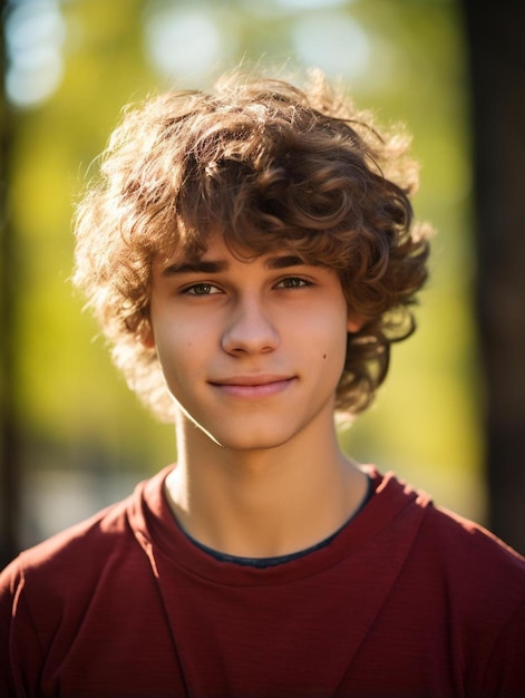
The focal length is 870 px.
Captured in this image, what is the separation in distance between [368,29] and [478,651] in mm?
6438

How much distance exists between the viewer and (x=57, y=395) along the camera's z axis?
35.3 feet

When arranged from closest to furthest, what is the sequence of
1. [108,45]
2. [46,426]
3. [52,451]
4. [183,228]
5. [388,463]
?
[183,228] → [108,45] → [46,426] → [52,451] → [388,463]

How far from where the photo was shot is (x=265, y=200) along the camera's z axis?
228 cm

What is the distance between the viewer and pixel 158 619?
7.60ft

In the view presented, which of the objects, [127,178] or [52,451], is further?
[52,451]

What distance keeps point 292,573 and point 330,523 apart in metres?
0.20

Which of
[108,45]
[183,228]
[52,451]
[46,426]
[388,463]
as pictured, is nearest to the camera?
[183,228]

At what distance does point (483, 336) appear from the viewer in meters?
4.79

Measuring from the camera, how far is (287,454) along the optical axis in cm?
239

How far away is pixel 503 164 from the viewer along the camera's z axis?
473 centimetres

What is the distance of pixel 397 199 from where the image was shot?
2695mm

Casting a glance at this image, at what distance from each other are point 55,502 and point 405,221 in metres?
14.9

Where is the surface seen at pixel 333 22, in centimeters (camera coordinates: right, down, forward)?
(62, -283, 755)

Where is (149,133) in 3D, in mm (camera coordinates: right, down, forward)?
(-334, -640, 2580)

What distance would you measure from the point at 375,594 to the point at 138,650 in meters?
0.64

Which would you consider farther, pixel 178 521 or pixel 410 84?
pixel 410 84

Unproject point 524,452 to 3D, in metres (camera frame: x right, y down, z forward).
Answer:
(1.41, 0.55, 4.68)

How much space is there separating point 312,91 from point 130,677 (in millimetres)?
1849

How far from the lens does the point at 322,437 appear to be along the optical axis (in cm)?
246

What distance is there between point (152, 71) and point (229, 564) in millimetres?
6108

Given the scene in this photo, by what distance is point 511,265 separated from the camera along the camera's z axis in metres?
4.66

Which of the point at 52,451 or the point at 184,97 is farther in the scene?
the point at 52,451
